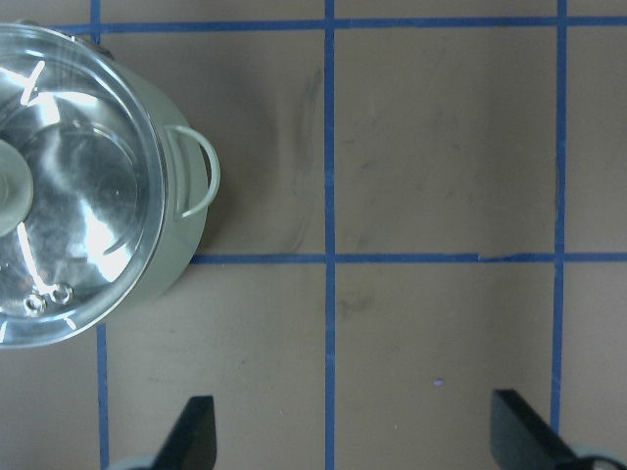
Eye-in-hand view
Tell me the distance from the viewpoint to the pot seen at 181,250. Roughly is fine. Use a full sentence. In this image, the depth of the pot seen at 181,250 is roughly 15 in.
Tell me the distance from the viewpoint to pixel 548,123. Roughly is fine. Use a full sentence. In this image, the depth of pixel 548,123 is roughly 18 in.
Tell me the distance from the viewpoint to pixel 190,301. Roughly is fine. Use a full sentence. In this image, the depth of pixel 190,301 is roughly 19 in.
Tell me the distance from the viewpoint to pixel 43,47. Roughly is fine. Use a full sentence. In this image, the depth of pixel 43,47 is roughly 14 in.
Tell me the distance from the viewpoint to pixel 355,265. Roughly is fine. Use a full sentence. In this image, the depth of pixel 355,265 is roughly 19 in.
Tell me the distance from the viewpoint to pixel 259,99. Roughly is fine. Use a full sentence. In this image, the depth of pixel 259,99 is roughly 18 in.
